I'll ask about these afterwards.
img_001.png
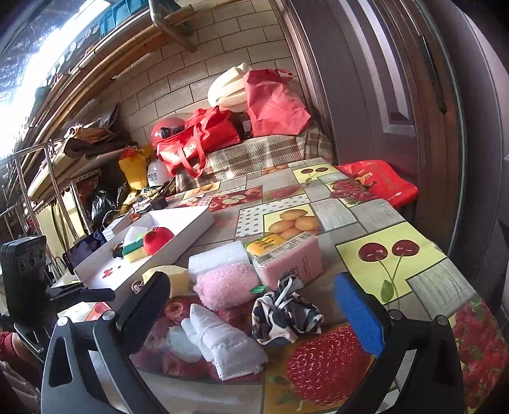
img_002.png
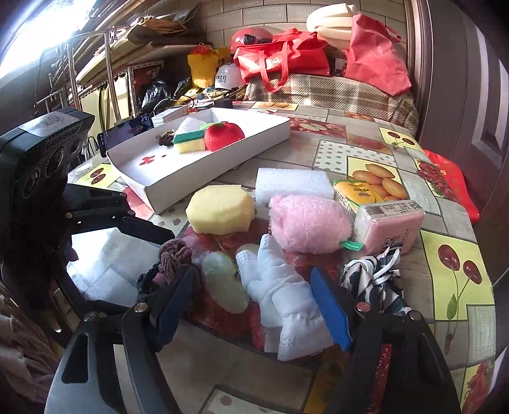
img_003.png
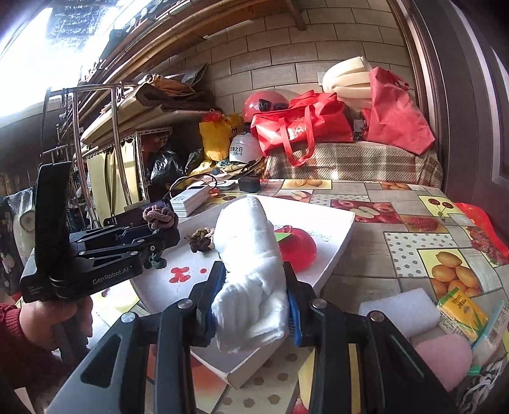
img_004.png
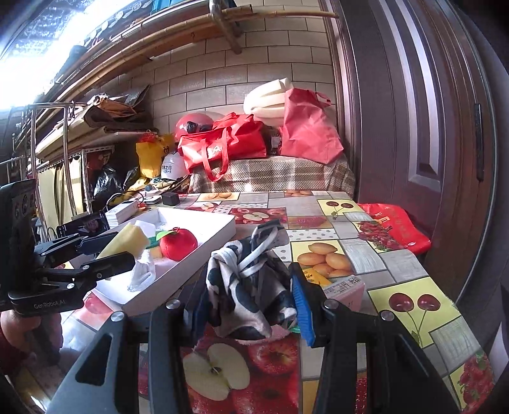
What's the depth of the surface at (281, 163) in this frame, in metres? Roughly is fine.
Around 0.79 m

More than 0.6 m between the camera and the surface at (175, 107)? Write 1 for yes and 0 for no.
1

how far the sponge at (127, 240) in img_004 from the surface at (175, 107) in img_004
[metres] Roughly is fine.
Around 1.27 m

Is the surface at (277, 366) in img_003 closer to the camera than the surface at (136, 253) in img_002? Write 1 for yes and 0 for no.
1

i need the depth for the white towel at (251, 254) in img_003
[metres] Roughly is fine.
Around 0.11 m

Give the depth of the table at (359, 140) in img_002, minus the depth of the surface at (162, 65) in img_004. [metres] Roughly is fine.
-0.62 m

